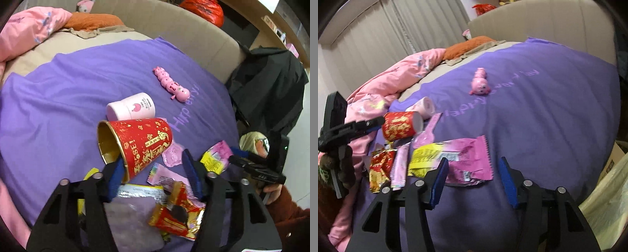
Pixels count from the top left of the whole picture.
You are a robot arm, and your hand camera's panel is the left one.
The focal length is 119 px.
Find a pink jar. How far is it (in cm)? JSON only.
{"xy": [132, 106], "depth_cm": 17.0}
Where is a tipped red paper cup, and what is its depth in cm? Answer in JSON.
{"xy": [139, 143], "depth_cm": 11.4}
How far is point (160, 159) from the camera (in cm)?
17.9
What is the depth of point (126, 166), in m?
0.099
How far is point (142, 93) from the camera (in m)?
0.194
